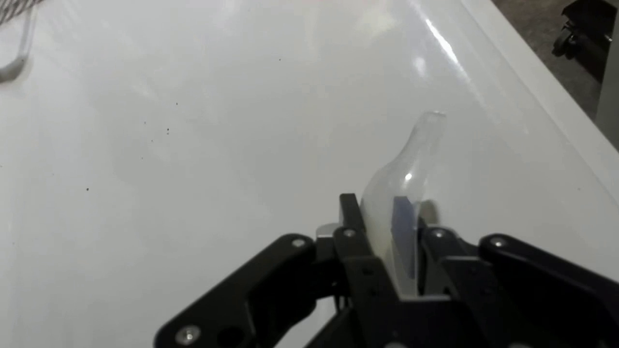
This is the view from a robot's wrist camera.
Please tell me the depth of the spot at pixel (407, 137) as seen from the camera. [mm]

approximately 209 mm

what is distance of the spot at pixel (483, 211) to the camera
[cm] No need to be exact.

approximately 18 cm

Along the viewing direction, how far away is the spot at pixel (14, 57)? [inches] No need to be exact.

approximately 16 in

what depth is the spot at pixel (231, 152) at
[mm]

approximately 255 mm

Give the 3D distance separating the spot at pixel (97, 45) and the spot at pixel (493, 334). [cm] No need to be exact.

approximately 40 cm

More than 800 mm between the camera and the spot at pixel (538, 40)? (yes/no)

yes

